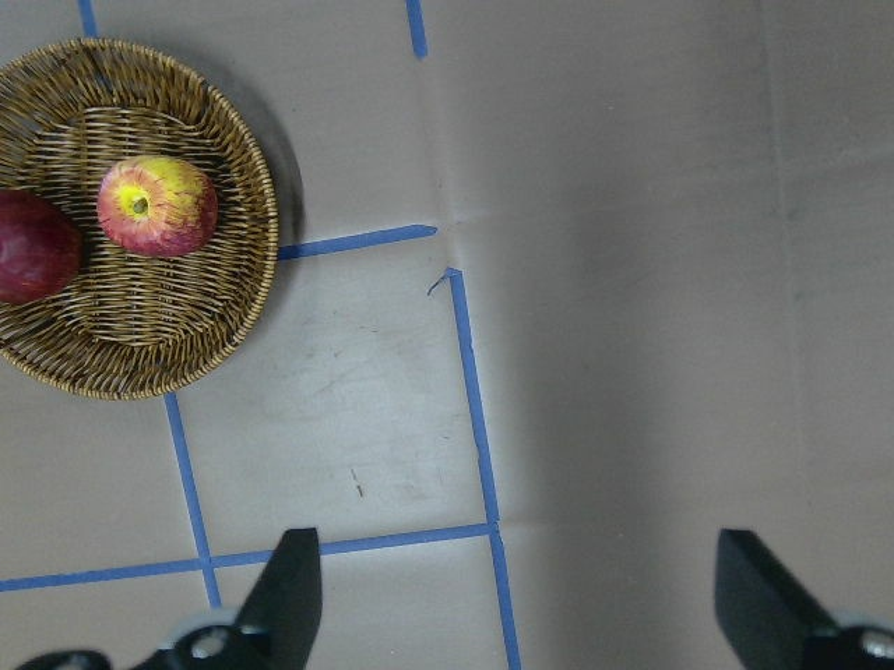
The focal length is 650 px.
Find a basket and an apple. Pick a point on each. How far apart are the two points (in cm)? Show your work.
Basket: pixel (141, 371), depth ≈ 47.8 cm
Apple: pixel (155, 207), depth ≈ 41.1 cm
Difference across the image ≈ 11.6 cm
Depth difference = 47.8 - 41.1 = 6.7 cm
Straight-line distance = √(difference across the image² + depth difference²) = √(11.6² + 6.7²) = 13.4 cm
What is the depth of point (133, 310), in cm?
49.0
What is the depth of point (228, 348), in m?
0.455
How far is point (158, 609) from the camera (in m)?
0.528
